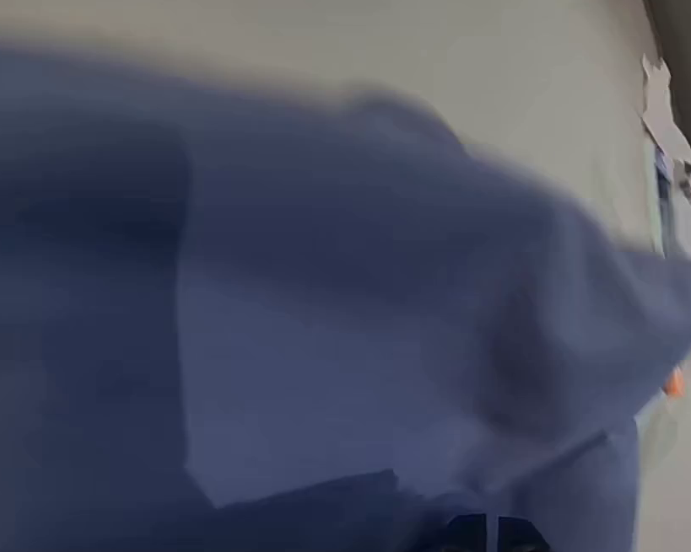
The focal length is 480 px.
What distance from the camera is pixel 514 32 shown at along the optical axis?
263mm

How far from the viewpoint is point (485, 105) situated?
0.759 ft

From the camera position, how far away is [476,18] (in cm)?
23.8

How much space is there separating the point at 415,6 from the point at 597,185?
19.3 centimetres

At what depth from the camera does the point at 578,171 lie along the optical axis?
29.0 cm

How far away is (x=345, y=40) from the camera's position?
171 millimetres

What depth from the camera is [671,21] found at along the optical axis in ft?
1.767

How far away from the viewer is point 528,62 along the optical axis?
0.884 ft

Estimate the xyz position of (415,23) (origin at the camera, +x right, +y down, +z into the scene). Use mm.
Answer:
(26, -118, 205)

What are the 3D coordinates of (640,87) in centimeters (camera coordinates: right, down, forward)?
(30.4, -21.6, 42.6)

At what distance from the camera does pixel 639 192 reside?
1.205 ft

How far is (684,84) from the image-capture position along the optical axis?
1.730 ft

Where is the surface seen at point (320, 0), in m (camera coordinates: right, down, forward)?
(-0.016, -0.104, 0.168)
